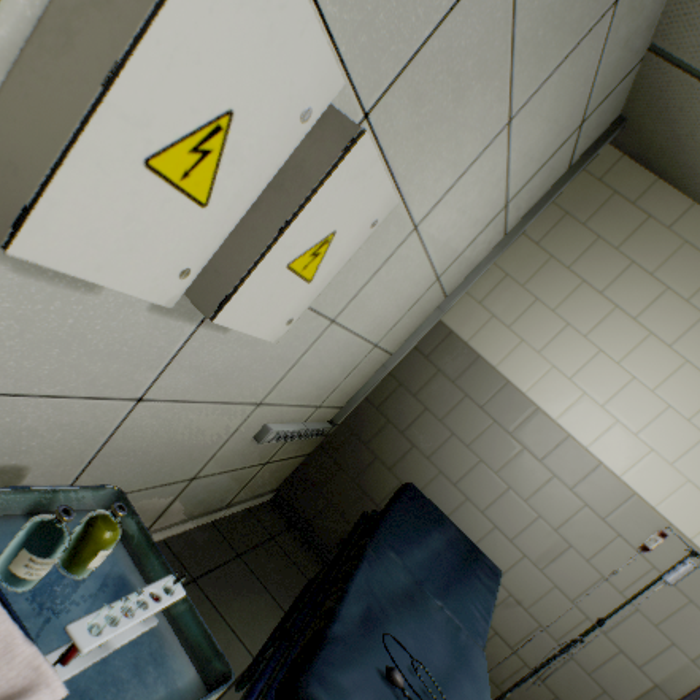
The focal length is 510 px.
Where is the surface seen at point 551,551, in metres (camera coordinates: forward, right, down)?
(3.31, 1.28, 1.31)

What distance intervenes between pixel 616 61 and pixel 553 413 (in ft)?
6.19

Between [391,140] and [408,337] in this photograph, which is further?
[408,337]

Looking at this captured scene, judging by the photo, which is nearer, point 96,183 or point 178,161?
point 96,183

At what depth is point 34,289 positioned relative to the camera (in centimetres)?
90

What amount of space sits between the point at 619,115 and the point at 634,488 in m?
2.16

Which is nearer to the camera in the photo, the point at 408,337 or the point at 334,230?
the point at 334,230

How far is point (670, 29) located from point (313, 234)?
7.34 ft

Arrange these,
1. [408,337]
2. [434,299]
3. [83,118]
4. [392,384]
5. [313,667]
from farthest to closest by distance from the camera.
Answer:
[392,384] > [408,337] > [434,299] > [313,667] > [83,118]

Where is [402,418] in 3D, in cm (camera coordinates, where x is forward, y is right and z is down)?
(367, 35, 50)

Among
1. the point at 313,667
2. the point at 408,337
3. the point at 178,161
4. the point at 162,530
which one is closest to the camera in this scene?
the point at 178,161

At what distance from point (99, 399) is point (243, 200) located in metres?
0.71

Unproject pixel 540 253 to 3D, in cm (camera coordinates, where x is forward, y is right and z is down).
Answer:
(358, 121, -60)

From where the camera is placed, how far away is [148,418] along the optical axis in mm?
1552

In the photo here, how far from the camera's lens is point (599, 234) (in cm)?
351

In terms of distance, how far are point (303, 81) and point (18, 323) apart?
67 centimetres

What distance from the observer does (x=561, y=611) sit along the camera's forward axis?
325cm

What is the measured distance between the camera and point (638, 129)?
10.6 feet

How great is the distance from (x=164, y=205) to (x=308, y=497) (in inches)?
129

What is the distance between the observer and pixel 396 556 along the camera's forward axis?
7.90ft

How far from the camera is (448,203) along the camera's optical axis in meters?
2.22

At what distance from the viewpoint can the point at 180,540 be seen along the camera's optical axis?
8.52 ft

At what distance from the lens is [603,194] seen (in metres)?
3.54
